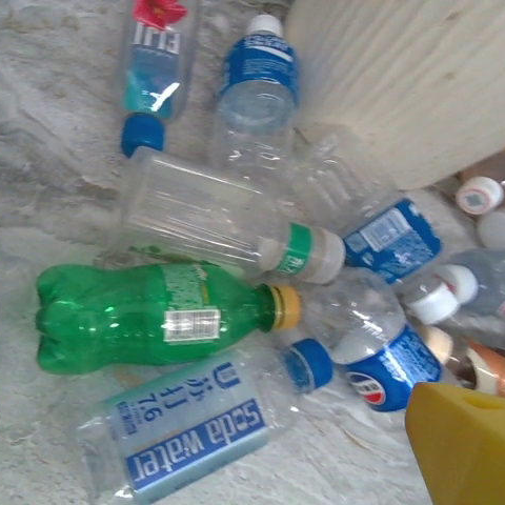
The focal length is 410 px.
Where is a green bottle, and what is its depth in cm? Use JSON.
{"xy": [148, 315], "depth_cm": 22.6}
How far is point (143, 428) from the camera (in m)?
0.206
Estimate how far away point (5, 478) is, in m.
0.231
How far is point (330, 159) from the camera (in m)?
0.303
